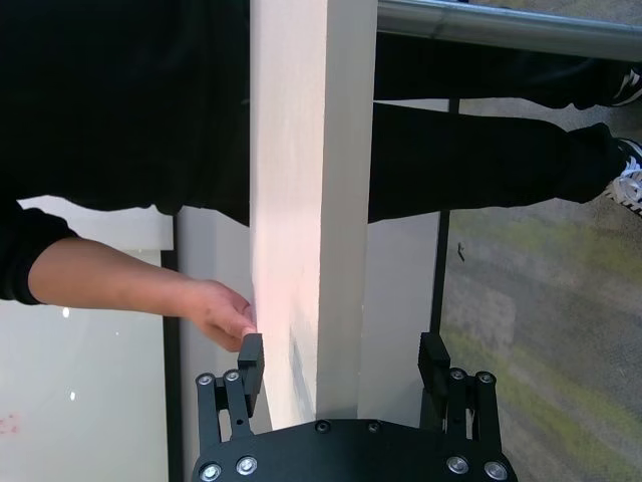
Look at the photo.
the point at [133, 366] depth from viewpoint: 4.5 ft
closer to camera (the point at [95, 463] vs the point at [563, 321]): The point at [563, 321]
which nearer the point at [599, 463] vs the point at [86, 386]: The point at [599, 463]
viewer distance to the point at [136, 199]: 1.9 ft
the point at [59, 435] z distance from camera: 4.5 ft
the point at [133, 366] to the point at [59, 435] straight line: 1.2 ft
